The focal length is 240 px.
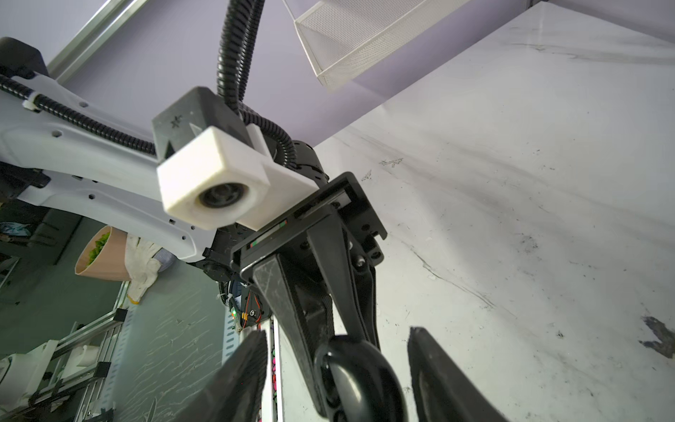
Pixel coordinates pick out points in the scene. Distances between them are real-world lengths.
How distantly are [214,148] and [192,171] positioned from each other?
0.036 feet

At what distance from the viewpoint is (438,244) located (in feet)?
1.194

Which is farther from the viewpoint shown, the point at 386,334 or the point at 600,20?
the point at 600,20

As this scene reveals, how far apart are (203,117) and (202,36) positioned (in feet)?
1.641

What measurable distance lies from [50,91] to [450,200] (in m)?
0.481

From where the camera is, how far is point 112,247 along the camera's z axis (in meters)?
0.646

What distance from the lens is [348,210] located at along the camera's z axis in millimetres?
161

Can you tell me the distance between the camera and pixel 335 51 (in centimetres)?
48.5

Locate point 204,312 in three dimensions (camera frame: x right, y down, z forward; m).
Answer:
(-0.291, 0.206, 0.522)

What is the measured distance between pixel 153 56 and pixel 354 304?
23.07 inches

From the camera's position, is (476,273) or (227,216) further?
(476,273)

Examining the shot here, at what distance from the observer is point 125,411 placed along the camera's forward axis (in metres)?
0.492

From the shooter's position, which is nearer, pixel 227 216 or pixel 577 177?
pixel 227 216

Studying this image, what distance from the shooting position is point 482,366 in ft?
0.915

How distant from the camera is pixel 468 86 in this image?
48.0 centimetres

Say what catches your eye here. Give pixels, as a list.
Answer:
- case (363, 378)
- small dark scrap (660, 338)

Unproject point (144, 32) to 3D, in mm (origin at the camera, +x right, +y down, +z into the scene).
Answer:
(-349, -300, 420)

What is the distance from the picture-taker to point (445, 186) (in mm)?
402
